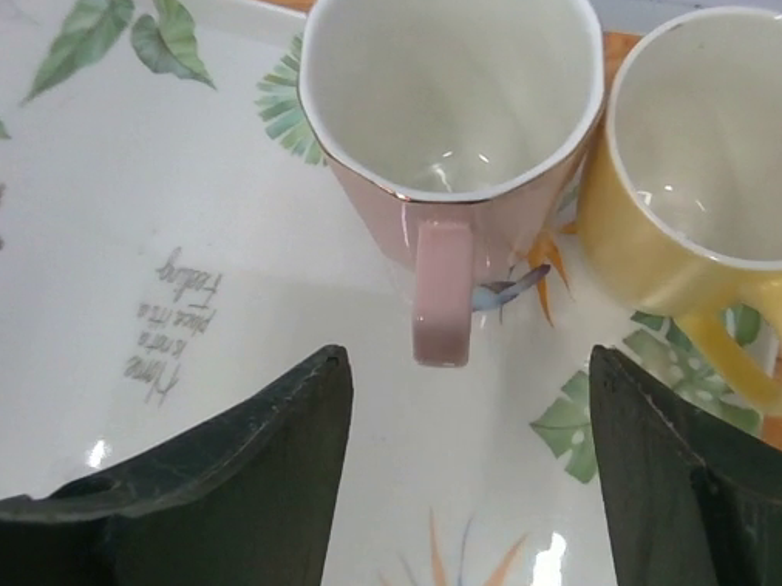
Question: To set a sponge in the opposite half of the image from the part of the leaf-printed tray located at (99,248), should the robot put it in the right or left half?
A: right
B: left
Answer: A

Question: If you stood in front of the camera looking at it, would the mug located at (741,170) be on your right?
A: no
B: yes
Answer: A

